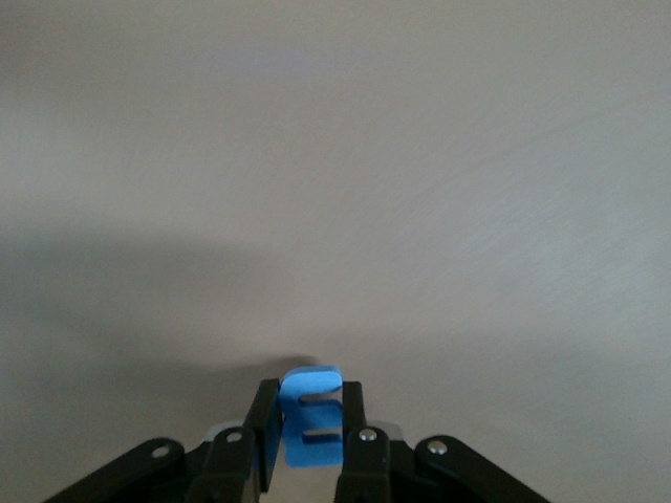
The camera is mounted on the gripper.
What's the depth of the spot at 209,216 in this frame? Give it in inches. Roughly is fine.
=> approximately 7in
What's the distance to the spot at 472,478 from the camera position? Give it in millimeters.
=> approximately 96mm
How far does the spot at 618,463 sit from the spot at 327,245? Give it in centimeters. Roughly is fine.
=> approximately 17cm
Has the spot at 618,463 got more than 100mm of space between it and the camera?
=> yes
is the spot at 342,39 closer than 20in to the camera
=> yes
